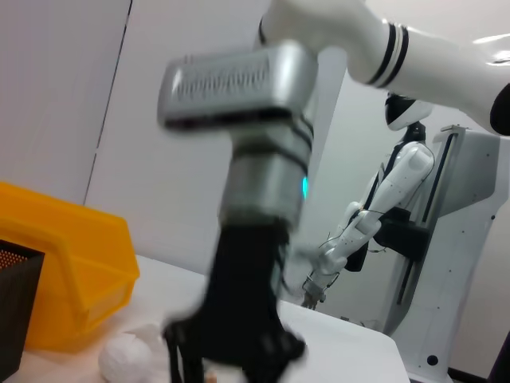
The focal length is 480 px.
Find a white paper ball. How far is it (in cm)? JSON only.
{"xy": [126, 355], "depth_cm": 47.2}
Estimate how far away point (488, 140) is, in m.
2.11
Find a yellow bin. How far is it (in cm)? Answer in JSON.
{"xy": [89, 273], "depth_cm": 59.2}
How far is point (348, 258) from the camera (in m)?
2.18
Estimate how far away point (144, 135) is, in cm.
91.1
